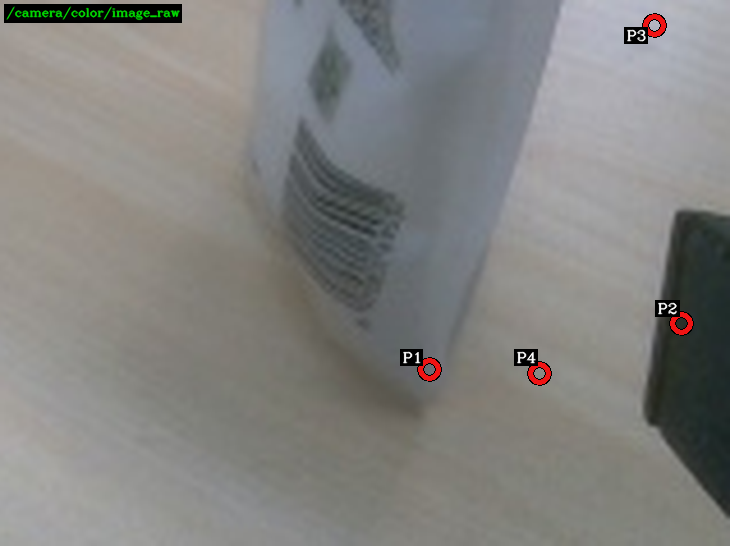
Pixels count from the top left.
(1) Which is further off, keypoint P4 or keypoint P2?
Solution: keypoint P4
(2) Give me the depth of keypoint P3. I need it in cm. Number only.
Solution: 27.7
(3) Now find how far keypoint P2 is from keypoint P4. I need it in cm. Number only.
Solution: 10.3
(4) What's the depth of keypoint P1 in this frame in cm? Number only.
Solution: 18.6
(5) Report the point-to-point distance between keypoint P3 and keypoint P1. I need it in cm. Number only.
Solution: 13.9
